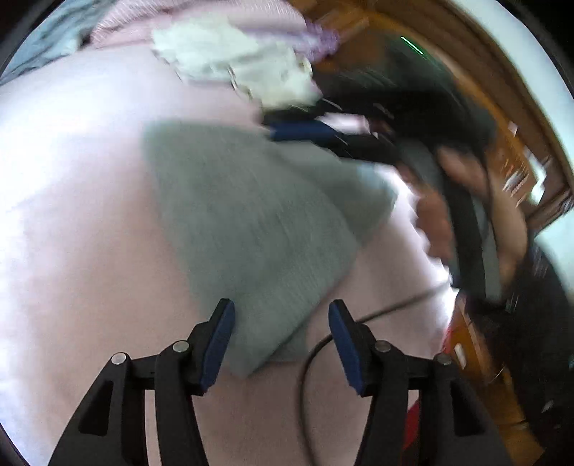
If you measured from the camera, how much farther would pixel (378, 277) be than pixel (406, 157)?
a: 23.0cm b: 10.5cm c: 4.8cm d: 50.5cm

b: 10.5cm

depth from camera for the grey knitted garment at (251, 222)
a: 26.4cm b: 18.3cm

b: 18.3cm

How much distance separates the camera from pixel (409, 272)?
a: 52.7cm b: 26.2cm c: 37.2cm d: 74.7cm

b: 26.2cm

Between the grey knitted garment at (251, 222) and pixel (390, 325), how far is it?
a: 17.8cm b: 10.3cm

a: 17.8cm

